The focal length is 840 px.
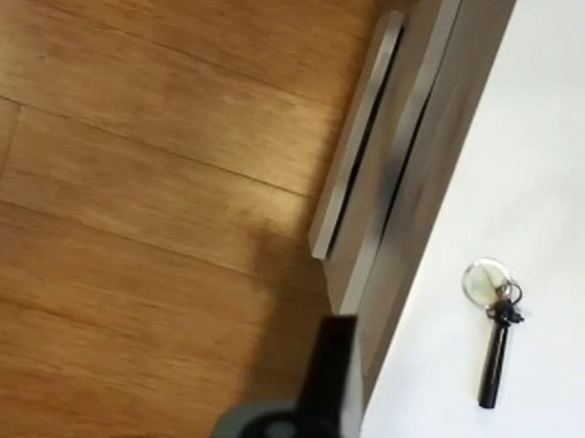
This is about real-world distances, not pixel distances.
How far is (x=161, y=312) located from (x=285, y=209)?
0.799 ft

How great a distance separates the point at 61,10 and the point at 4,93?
143 mm

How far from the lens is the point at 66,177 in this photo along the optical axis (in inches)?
51.04

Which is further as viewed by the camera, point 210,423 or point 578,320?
point 210,423

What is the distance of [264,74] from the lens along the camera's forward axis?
1277mm

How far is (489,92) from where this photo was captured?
1.653 feet

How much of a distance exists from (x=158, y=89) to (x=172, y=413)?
49.7 centimetres

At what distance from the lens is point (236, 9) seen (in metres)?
1.260

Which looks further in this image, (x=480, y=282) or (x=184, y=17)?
(x=184, y=17)

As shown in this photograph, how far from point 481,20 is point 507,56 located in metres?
0.120

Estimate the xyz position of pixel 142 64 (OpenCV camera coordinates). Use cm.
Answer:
(-20.9, -22.0, 127.0)

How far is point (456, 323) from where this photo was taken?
1.704 feet

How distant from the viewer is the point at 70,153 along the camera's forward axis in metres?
1.291

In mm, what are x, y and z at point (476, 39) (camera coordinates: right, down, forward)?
(132, -130, 601)

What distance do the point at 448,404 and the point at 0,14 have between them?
0.971m

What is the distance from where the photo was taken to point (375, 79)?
3.950 ft

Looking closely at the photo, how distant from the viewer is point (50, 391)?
4.412 ft

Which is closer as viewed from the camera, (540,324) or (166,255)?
(540,324)

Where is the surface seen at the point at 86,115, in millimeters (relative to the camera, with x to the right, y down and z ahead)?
(-289, -148, 1283)

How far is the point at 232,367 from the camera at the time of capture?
1.342 m

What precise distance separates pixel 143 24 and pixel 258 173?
26.3 centimetres
